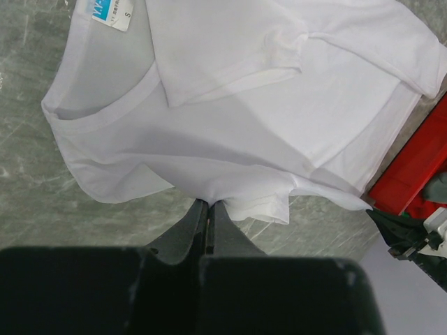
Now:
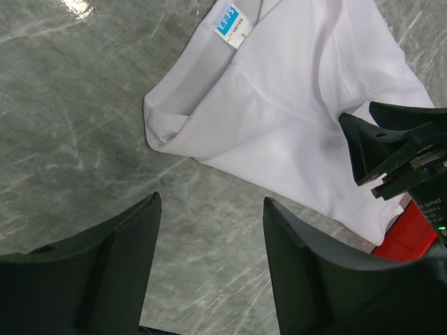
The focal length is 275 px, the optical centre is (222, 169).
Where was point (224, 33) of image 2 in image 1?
[104, 18]
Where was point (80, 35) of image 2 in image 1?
out of view
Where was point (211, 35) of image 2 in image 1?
[91, 23]
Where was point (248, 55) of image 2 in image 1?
[144, 32]
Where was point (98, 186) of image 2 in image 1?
[31, 186]
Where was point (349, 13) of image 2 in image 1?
out of view
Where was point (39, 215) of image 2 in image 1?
out of view
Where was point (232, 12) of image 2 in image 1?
out of view
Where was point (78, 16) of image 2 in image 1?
out of view
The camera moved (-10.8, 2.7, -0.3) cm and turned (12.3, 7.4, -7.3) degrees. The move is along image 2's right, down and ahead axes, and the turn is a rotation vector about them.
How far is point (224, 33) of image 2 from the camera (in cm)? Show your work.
In image 1: (104, 18)
Lens distortion: small
Without the rotation = (104, 18) rotated by (-12.3, -7.4, 7.3) degrees = (89, 66)
Disparity in x = 89 − 224 = -135 px
Pixels from centre = 89 − 222 = -133 px
Depth = (focal length × move right − pixels from centre × move ahead) / disparity = (275 × (-10.8) − (-133) × (-0.3)) / (-135) = (-2970 − 39.9) / (-135) = -3009.9 / (-135) = 22.3 cm
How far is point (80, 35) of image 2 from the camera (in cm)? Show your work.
In image 1: out of view, so can't triangulate
Estimated depth ≈ 17.6 cm
